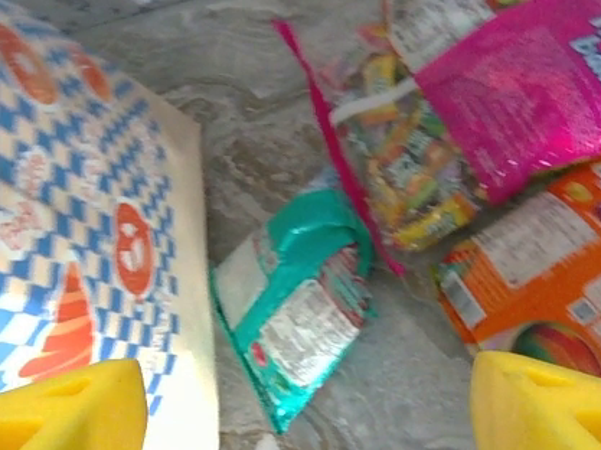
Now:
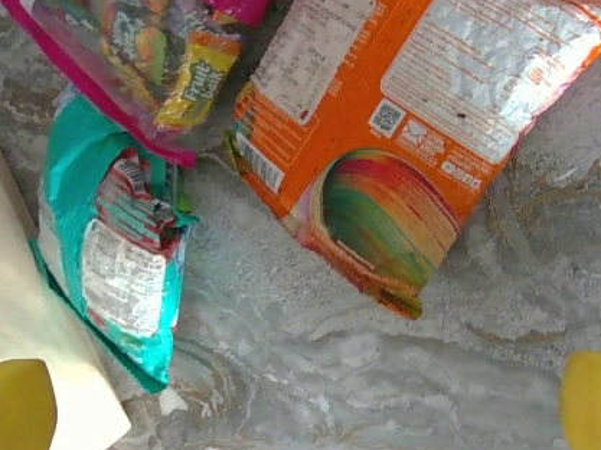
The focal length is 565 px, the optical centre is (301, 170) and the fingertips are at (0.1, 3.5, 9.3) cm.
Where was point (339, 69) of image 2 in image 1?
[554, 265]
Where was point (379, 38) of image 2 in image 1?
[593, 258]
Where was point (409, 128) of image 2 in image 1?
[599, 325]
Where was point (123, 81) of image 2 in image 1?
[375, 195]
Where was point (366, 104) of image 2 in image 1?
[569, 296]
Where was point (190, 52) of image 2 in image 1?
[446, 203]
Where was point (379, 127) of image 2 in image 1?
[576, 315]
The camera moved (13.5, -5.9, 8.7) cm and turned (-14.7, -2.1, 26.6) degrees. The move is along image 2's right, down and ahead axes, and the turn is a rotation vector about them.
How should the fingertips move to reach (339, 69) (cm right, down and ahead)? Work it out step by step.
Same point in image 1: (554, 265)
Lens distortion: small
With the camera's turn undone = (554, 265) rotated by (14.7, 2.1, -26.6) degrees = (566, -8)
Shift in x = 566 - 339 = 227 px
Pixels from centre = 566 - 301 = 265 px
Depth = (focal length · move right - pixels from centre · move ahead) / shift = (565 · 13.5 - 265 · 8.7) / 227 = (7627.5 - 2305.5) / 227 = 5322 / 227 = 23.4 cm
Right of the camera = (x - centre x) · depth / focal length = (339 - 301) · 23.4 / 565 = 1.6 cm
Down from the camera = (y - centre y) · depth / focal length = (69 - 170) · 23.4 / 565 = -4.2 cm
Offset = (right, down, depth) - fingertips = (1.6, -4.2, 23.4) - (0.1, 3.5, 9.3) = (1.5, -7.7, 14.1) cm
Between the fingers? no
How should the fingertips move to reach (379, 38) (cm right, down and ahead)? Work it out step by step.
Same point in image 1: (593, 258)
Lens distortion: small
With the camera's turn undone = (593, 258) rotated by (14.7, 2.1, -26.6) degrees = (602, -34)
Shift in x = 602 - 379 = 223 px
Pixels from centre = 602 - 301 = 301 px
Depth = (focal length · move right - pixels from centre · move ahead) / shift = (565 · 13.5 - 301 · 8.7) / 223 = (7627.5 - 2618.7) / 223 = 5008.8 / 223 = 22.5 cm
Right of the camera = (x - centre x) · depth / focal length = (379 - 301) · 22.5 / 565 = 3.1 cm
Down from the camera = (y - centre y) · depth / focal length = (38 - 170) · 22.5 / 565 = -5.3 cm
Offset = (right, down, depth) - fingertips = (3.1, -5.3, 22.5) - (0.1, 3.5, 9.3) = (3.0, -8.8, 13.2) cm
Between the fingers? no
